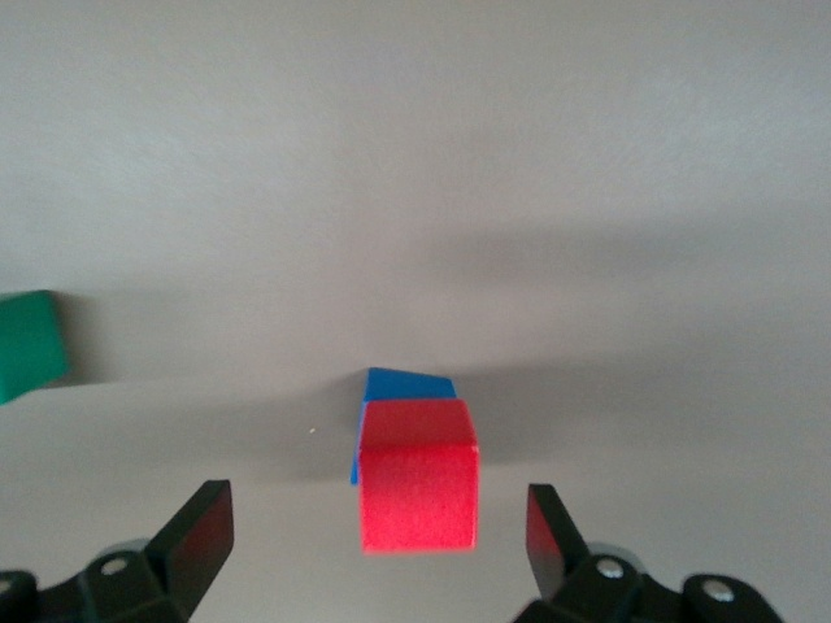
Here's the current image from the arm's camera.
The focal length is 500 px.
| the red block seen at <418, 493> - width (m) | 0.048 |
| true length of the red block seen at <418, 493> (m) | 0.067 |
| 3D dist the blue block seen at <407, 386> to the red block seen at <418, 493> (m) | 0.081 |
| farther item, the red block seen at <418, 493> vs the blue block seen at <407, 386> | blue block |
